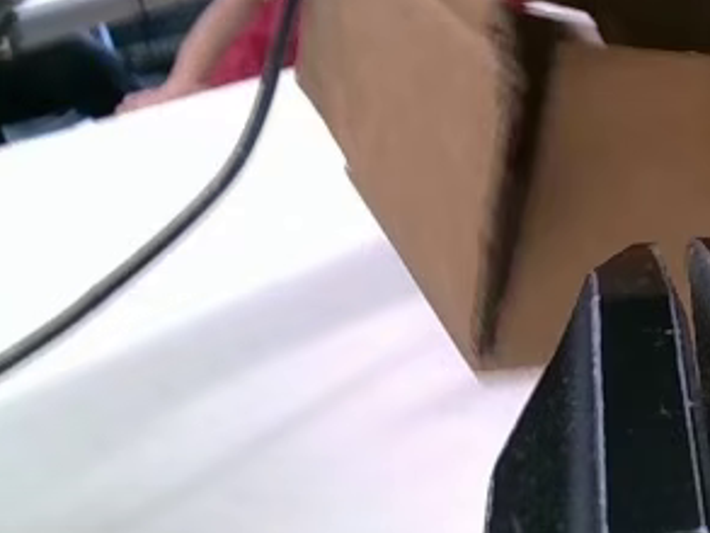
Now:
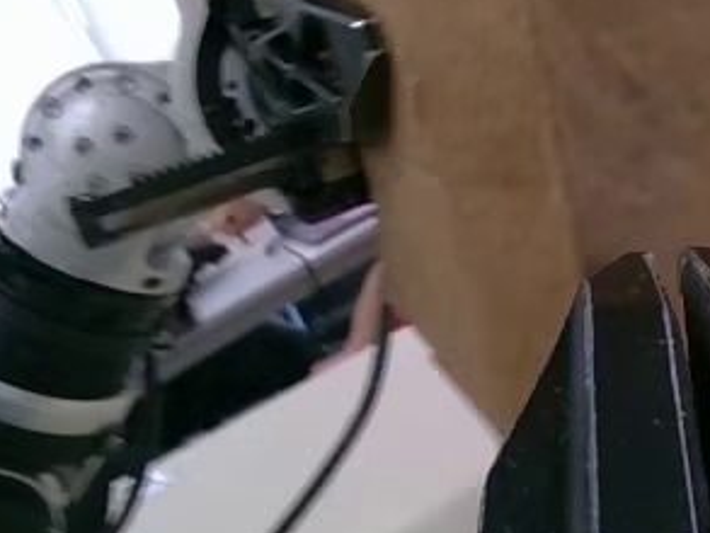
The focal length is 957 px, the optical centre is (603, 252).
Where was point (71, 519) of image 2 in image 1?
out of view
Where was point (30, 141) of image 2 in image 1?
out of view
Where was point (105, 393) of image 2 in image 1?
out of view
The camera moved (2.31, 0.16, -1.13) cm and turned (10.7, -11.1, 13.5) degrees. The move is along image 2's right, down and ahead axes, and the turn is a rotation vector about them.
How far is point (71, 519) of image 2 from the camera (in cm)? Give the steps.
In image 1: out of view, so can't triangulate
Estimated depth ~ 29.2 cm
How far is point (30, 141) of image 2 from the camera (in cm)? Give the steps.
In image 1: out of view, so can't triangulate
Estimated depth ~ 25.8 cm
